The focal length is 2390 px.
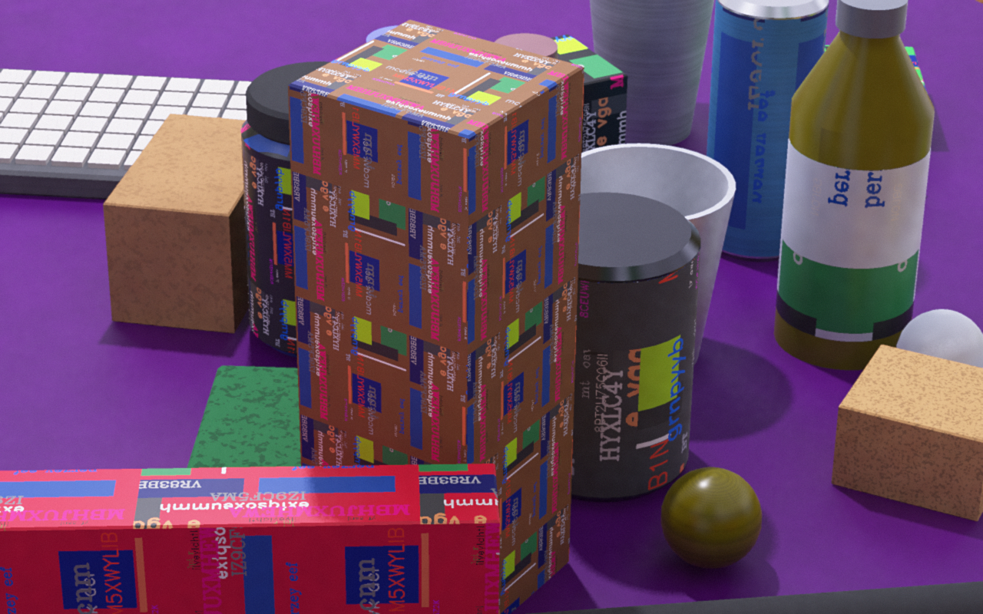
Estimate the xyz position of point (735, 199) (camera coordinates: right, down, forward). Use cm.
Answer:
(11.8, -5.2, 115.7)

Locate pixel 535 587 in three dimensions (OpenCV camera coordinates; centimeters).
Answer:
(1.7, 10.9, 93.0)

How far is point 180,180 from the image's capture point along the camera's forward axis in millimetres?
1106

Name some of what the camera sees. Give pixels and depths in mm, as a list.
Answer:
- bottle (854,193): 1040 mm
- box (180,229): 1084 mm

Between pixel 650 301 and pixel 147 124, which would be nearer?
pixel 650 301

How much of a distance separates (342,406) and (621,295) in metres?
0.126

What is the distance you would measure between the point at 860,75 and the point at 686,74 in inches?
9.82

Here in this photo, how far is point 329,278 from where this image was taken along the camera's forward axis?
0.856 metres

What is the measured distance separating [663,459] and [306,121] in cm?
23.9

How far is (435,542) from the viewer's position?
809 millimetres

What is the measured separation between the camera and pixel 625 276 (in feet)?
3.061

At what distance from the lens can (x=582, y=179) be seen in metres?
1.079

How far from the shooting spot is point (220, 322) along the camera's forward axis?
3.623 ft

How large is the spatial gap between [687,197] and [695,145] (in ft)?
0.684

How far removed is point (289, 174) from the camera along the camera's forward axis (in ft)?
3.400

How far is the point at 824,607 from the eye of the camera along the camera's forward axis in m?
0.883

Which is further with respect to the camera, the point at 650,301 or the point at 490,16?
the point at 490,16

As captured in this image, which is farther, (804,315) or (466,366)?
(804,315)
